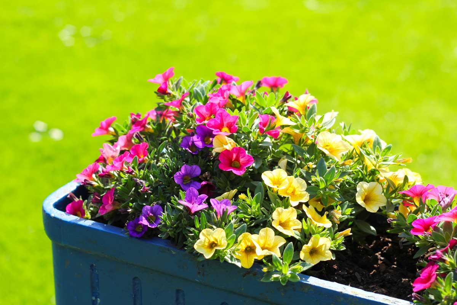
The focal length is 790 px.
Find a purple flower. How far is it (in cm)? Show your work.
Pixel: (194, 201)
Endpoints: (185, 196), (207, 207)
Span in pixels = √((207 - 185)² + (207 - 196)²) = 25 px
Actual span ≈ 2.1 cm
Distance from the camera = focal length · actual span / span in pixels = 790 · 2.1 / 25 = 66.4 cm
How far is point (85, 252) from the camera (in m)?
0.70
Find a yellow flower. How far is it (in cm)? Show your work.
Pixel: (246, 250)
Endpoints: (245, 233), (248, 267)
Span in pixels = √((248 - 245)² + (267 - 233)²) = 34 px
Actual span ≈ 2.9 cm
Distance from the camera = focal length · actual span / span in pixels = 790 · 2.9 / 34 = 67.4 cm
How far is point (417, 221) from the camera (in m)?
0.67
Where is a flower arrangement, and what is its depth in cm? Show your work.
Pixel: (247, 177)
Endpoints: (77, 174), (450, 199)
Span in pixels = √((450 - 77)² + (199 - 174)²) = 374 px
Actual span ≈ 34.1 cm
Distance from the camera = focal length · actual span / span in pixels = 790 · 34.1 / 374 = 72.0 cm
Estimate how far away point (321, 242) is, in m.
0.66
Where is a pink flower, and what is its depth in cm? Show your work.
Pixel: (235, 160)
Endpoints: (219, 160), (253, 161)
Span in pixels = √((253 - 219)² + (161 - 160)²) = 34 px
Actual span ≈ 3.0 cm
Distance from the camera = focal length · actual span / span in pixels = 790 · 3.0 / 34 = 69.7 cm
